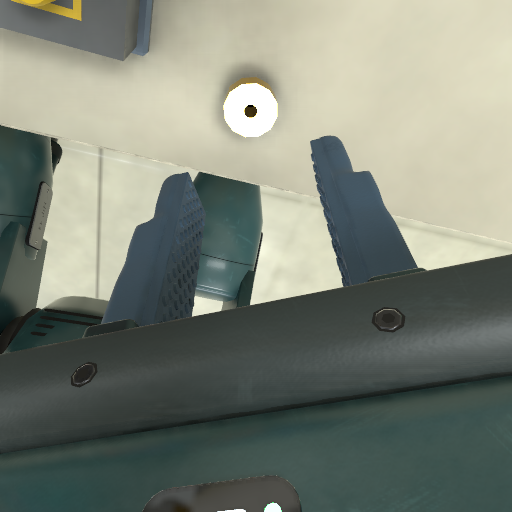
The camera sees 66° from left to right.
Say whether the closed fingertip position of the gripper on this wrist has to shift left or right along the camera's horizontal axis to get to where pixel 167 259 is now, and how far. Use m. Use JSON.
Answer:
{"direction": "left", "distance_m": 0.024}

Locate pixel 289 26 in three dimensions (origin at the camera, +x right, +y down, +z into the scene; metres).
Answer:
(0.016, -0.111, 0.192)

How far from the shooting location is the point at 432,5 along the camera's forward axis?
0.187 metres

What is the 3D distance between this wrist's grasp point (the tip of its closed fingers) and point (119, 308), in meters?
0.075

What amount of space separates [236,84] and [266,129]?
0.087ft

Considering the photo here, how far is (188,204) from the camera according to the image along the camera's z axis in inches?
5.34

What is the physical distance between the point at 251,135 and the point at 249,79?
0.027m

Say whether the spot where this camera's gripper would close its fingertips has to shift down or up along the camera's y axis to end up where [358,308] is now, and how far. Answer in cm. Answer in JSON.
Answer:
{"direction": "down", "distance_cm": 3.7}

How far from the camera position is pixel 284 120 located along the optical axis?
0.221m

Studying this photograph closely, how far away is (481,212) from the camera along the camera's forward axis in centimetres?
26.3

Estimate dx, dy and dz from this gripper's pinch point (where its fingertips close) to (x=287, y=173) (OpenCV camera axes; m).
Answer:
(0.020, -0.021, 0.092)

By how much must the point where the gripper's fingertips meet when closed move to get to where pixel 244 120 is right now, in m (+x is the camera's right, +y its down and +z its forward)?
(-0.005, -0.041, 0.056)

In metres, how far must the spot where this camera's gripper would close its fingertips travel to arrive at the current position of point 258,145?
0.088

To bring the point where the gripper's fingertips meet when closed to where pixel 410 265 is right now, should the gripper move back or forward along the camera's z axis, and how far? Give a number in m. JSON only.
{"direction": "back", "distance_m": 0.067}

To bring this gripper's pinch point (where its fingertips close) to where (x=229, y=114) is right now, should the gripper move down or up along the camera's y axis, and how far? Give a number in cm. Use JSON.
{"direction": "up", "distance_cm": 4.3}

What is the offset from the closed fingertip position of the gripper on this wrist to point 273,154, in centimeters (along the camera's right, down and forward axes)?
(1.1, -3.1, 8.4)

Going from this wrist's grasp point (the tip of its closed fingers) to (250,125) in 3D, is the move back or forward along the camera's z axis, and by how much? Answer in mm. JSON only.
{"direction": "forward", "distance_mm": 57}

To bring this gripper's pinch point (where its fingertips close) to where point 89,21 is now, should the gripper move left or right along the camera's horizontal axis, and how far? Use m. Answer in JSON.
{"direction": "left", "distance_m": 0.066}

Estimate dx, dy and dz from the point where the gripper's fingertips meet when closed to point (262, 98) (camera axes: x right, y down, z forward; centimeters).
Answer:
(0.4, -5.0, 4.9)

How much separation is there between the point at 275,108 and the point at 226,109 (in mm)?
25
